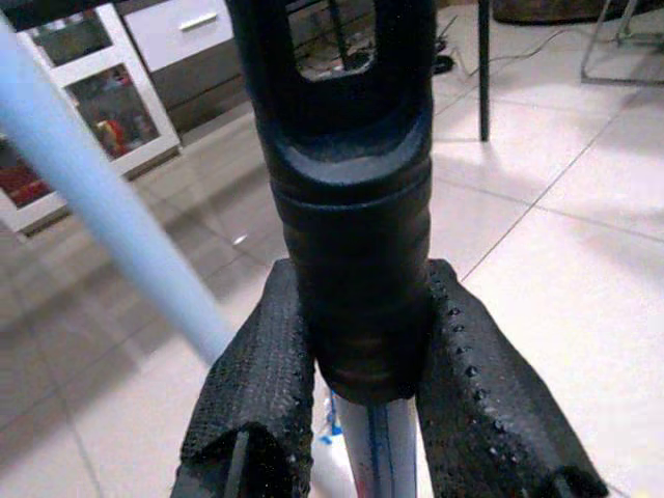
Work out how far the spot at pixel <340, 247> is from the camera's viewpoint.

6.1 centimetres.

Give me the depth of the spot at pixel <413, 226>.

6.2 centimetres.

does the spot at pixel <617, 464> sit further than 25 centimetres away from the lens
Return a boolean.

True

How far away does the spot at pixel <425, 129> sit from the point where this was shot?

6.1 centimetres.

